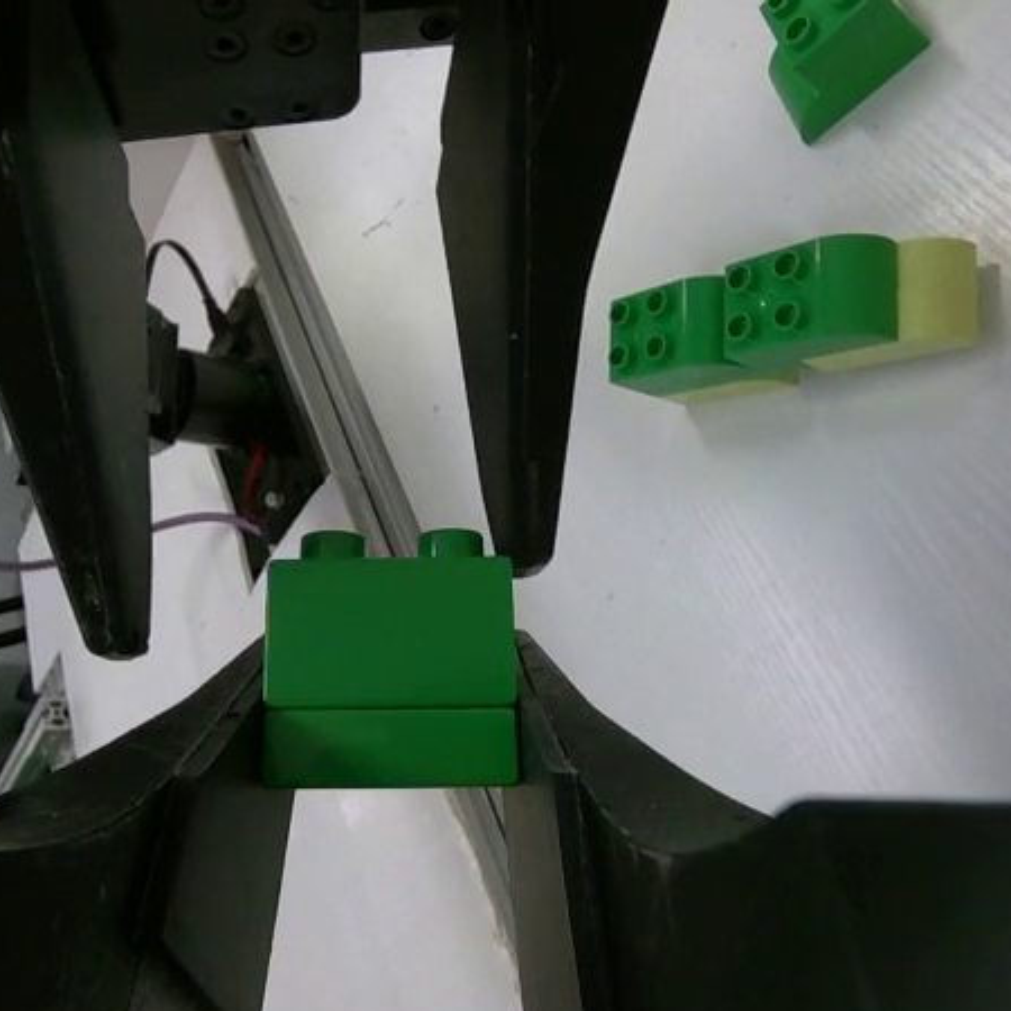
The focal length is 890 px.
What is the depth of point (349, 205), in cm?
56.9
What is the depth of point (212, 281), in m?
0.70
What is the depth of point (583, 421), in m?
0.40
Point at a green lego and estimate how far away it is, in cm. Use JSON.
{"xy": [836, 46], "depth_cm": 28.3}
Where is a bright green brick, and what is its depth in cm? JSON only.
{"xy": [823, 297], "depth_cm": 26.3}
